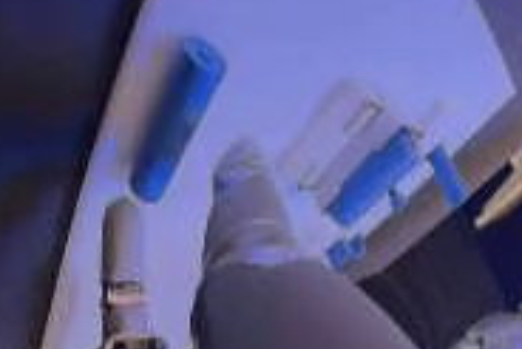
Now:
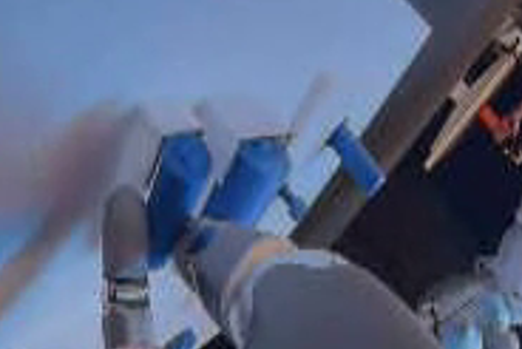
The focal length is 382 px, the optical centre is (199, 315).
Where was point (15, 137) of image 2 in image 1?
[298, 55]
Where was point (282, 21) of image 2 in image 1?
[435, 50]
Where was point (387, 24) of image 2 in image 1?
[489, 74]
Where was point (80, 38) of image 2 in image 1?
[353, 14]
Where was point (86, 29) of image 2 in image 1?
[357, 10]
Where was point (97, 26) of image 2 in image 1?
[361, 11]
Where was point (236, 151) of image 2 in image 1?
[397, 127]
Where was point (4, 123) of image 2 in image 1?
[299, 42]
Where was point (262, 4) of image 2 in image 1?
[430, 35]
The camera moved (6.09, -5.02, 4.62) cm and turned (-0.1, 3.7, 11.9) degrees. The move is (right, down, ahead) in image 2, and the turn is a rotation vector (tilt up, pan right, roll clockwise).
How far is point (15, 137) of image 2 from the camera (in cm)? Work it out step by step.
Same point in image 1: (298, 55)
Lens distortion: too large to triangulate
Depth ≈ 9.0 cm
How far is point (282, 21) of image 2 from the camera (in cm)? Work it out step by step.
Same point in image 1: (435, 50)
Lens distortion: too large to triangulate
Depth ≈ 13.1 cm
